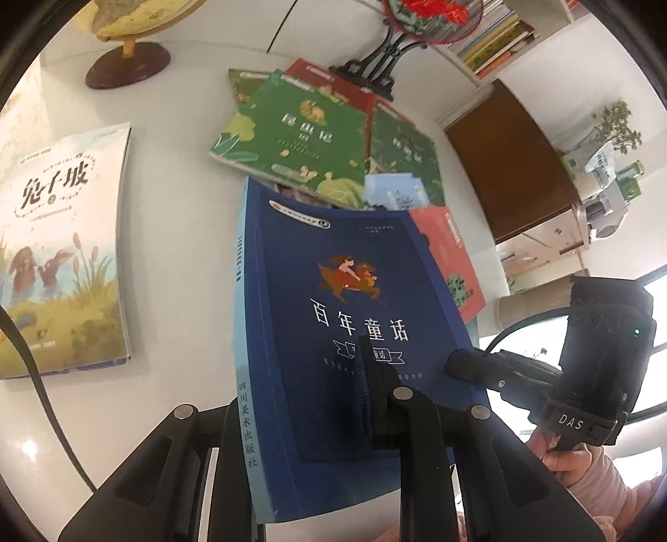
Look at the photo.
| the surface at [317, 224] range from camera | 7.8 inches |
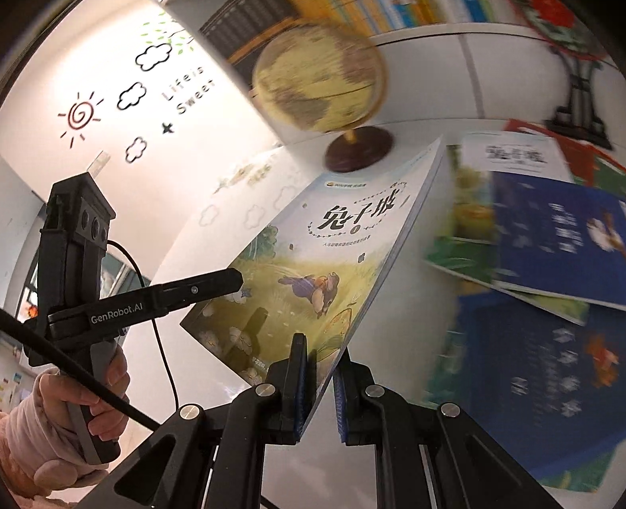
| the surface at [170, 207] range from camera | 53.7 inches |
